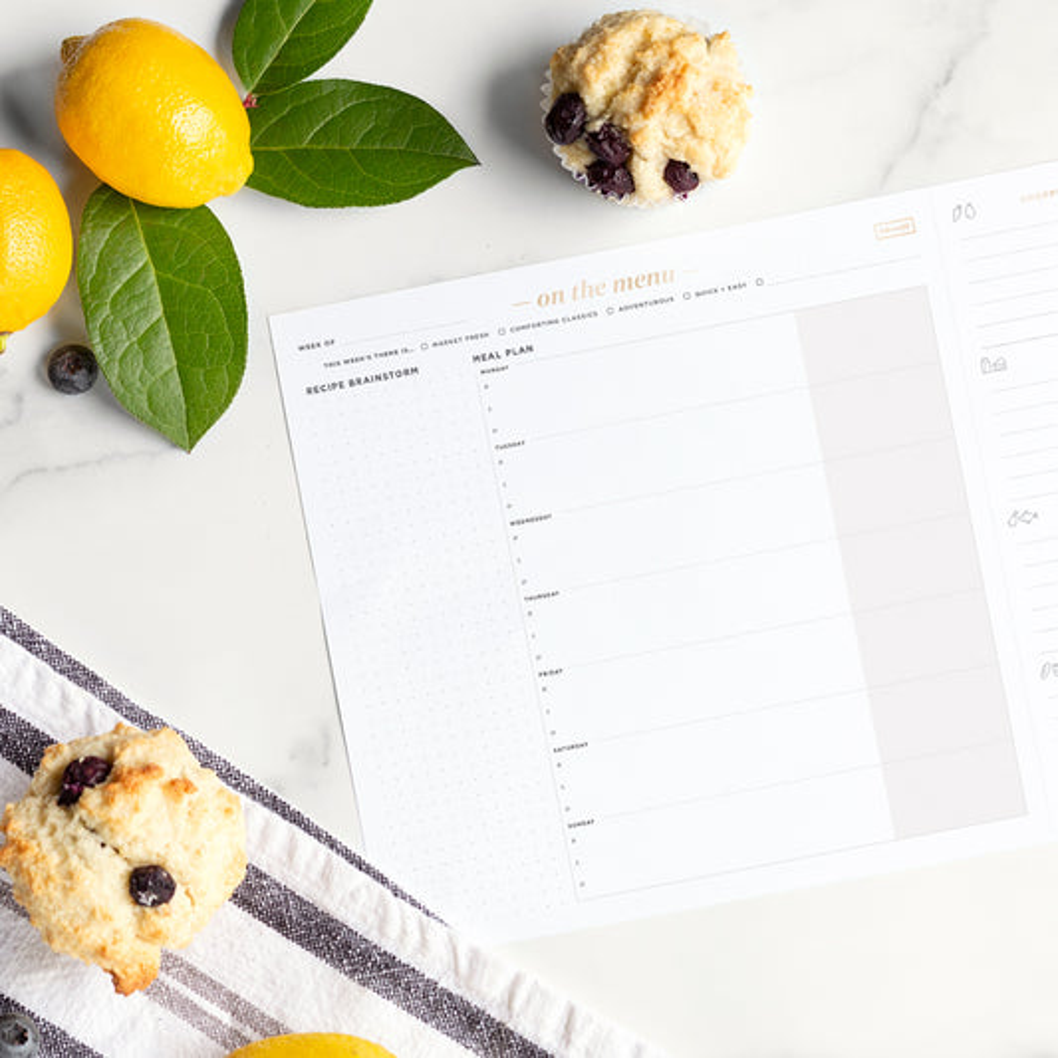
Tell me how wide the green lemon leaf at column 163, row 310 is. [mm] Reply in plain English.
A gripper closing on the green lemon leaf at column 163, row 310 needs an opening of about 55 mm.
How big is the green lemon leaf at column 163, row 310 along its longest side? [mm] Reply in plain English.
Physically, the green lemon leaf at column 163, row 310 is about 91 mm in length.
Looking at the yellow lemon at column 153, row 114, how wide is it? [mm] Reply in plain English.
A gripper closing on the yellow lemon at column 153, row 114 needs an opening of about 53 mm.
